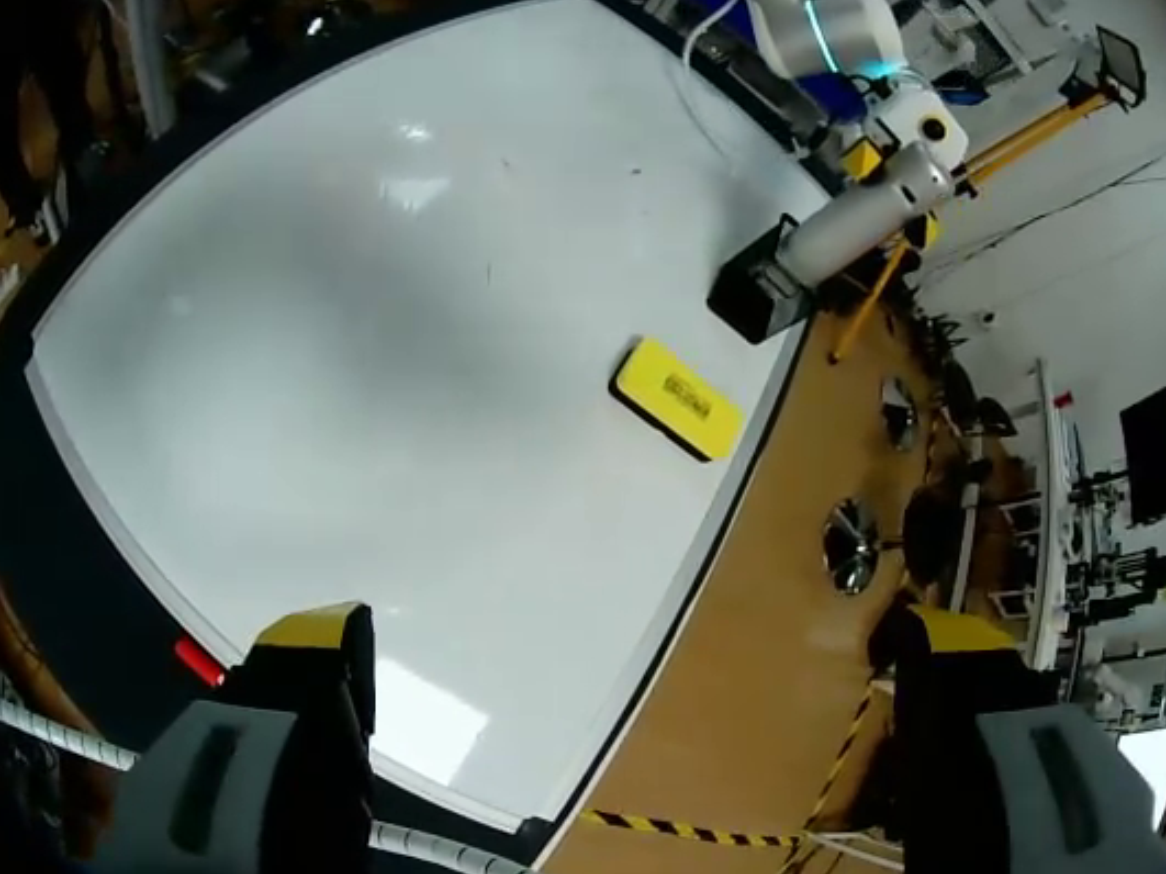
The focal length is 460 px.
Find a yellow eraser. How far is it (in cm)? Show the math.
Location: (651, 383)
Edge pixels: (626, 361), (734, 444)
Size in pixels = sqrt((734 - 626)^2 + (444 - 361)^2) = 136 px
Physical size: about 11.2 cm
Depth = focal length * physical size / size in pixels = 460 * 11.2 / 136 = 37.9 cm
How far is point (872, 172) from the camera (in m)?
0.277
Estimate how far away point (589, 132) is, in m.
0.434
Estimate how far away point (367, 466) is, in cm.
26.2
